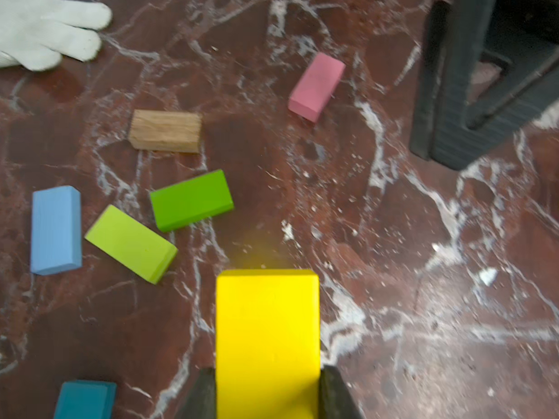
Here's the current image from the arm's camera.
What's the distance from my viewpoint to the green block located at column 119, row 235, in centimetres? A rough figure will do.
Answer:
Depth: 23 centimetres.
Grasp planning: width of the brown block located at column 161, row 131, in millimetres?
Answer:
About 32 millimetres across.
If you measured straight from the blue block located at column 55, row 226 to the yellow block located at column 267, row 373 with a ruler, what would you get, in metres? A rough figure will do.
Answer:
Roughly 0.22 metres in a straight line.
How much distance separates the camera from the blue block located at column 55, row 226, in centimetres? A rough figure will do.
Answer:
Looks like 23 centimetres.
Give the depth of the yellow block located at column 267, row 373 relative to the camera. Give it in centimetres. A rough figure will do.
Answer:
I'd estimate 9 centimetres.
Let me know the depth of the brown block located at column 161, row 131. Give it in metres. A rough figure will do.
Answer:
Somewhere near 0.26 metres.
